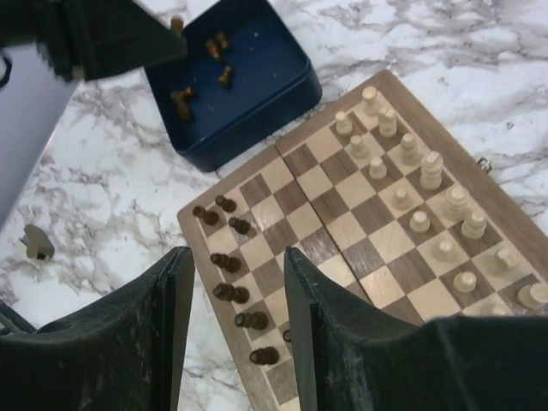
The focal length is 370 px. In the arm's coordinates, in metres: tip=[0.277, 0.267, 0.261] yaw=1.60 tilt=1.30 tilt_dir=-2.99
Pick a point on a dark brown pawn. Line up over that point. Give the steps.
Dark brown pawn: pixel (265, 357)
Where the gripper would land: (350, 317)
Gap right in the image ≈ -0.069 m
Gap up in the image ≈ -0.036 m
Image right, in the arm's axes = (cos(yaw), sin(yaw)) = (cos(1.60), sin(1.60)) = (-0.029, 1.000)
Image up, in the arm's axes = (-sin(yaw), cos(yaw)) = (-1.000, -0.029)
Move = gap right · image right + gap up · image up = -0.069 · (-0.029, 1.000) + (-0.036) · (-1.000, -0.029) = (0.038, -0.068) m
Goal = tip + move = (0.277, 0.267) + (0.038, -0.068) = (0.315, 0.199) m
Distance to move = √(0.038² + (-0.068)²) = 0.078 m
Lined up before moving (within 0.02 m)? 0.078 ≥ 0.02, so no
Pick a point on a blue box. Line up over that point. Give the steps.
Blue box: pixel (279, 74)
Where the gripper would land: (350, 317)
Gap right in the image ≈ -0.052 m
Gap up in the image ≈ 0.301 m
Image right, in the arm's axes = (cos(yaw), sin(yaw)) = (cos(1.60), sin(1.60)) = (-0.029, 1.000)
Image up, in the arm's axes = (-sin(yaw), cos(yaw)) = (-1.000, -0.029)
Move = gap right · image right + gap up · image up = -0.052 · (-0.029, 1.000) + 0.301 · (-1.000, -0.029) = (-0.299, -0.061) m
Goal = tip + move = (0.277, 0.267) + (-0.299, -0.061) = (-0.022, 0.206) m
Distance to move = √((-0.299)² + (-0.061)²) = 0.305 m
Lined up before moving (within 0.02 m)? 0.305 ≥ 0.02, so no
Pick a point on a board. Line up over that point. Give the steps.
Board: pixel (315, 205)
Where the gripper would land: (350, 317)
Gap right in the image ≈ -0.017 m
Gap up in the image ≈ 0.107 m
Image right, in the arm's axes = (cos(yaw), sin(yaw)) = (cos(1.60), sin(1.60)) = (-0.029, 1.000)
Image up, in the arm's axes = (-sin(yaw), cos(yaw)) = (-1.000, -0.029)
Move = gap right · image right + gap up · image up = -0.017 · (-0.029, 1.000) + 0.107 · (-1.000, -0.029) = (-0.107, -0.020) m
Goal = tip + move = (0.277, 0.267) + (-0.107, -0.020) = (0.170, 0.247) m
Distance to move = √((-0.107)² + (-0.020)²) = 0.109 m
Lined up before moving (within 0.02 m)? 0.109 ≥ 0.02, so no
